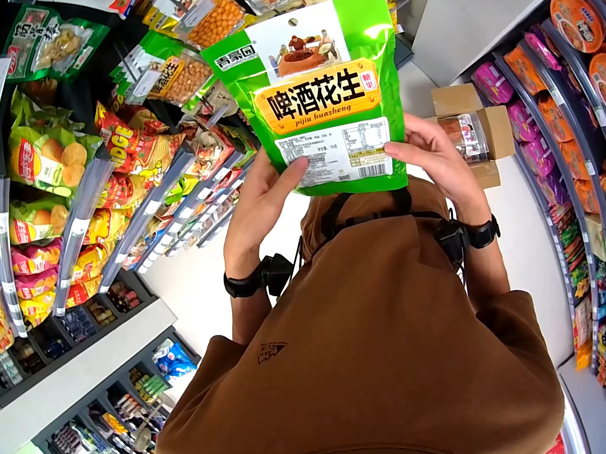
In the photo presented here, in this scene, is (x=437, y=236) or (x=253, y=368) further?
(x=437, y=236)

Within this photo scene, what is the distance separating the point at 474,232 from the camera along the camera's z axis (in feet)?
0.978

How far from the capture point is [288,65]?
0.197 m

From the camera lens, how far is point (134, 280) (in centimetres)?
196.3

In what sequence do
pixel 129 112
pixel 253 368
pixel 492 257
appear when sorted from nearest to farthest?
pixel 253 368 → pixel 492 257 → pixel 129 112

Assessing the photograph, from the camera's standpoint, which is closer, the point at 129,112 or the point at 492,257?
the point at 492,257

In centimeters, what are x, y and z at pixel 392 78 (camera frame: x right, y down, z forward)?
(8.4, -13.6, 20.3)

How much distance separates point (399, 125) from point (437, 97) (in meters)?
0.922

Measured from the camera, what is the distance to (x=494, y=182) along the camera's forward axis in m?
0.869

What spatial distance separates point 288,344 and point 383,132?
23.6 centimetres

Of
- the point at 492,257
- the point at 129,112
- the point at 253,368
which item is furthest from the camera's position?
the point at 129,112

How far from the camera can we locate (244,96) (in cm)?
22.3

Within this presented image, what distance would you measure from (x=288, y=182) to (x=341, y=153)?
0.066 metres

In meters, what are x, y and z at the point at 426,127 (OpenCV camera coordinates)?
(0.138, -0.108, 0.251)

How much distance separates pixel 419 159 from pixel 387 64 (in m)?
0.104

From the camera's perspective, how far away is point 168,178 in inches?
26.17

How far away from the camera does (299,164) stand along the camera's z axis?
0.279 m

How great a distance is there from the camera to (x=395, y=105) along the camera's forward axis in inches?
8.95

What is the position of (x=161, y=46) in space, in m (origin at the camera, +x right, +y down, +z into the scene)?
(-0.283, -0.363, 0.374)

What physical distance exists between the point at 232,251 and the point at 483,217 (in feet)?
1.063

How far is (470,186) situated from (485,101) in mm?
1264

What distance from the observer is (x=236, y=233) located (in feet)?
0.961
